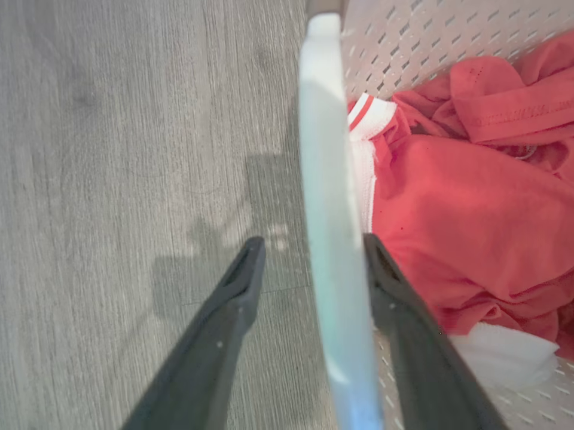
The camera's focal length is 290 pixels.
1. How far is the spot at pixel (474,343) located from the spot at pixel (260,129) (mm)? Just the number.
209
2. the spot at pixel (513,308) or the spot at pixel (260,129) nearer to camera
spot at pixel (513,308)
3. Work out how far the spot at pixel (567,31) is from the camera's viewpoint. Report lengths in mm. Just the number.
146
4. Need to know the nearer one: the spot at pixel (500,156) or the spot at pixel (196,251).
spot at pixel (500,156)
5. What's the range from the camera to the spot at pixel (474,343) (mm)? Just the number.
166
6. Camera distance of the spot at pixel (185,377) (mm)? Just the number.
65
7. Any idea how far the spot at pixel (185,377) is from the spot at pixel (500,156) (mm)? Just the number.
195
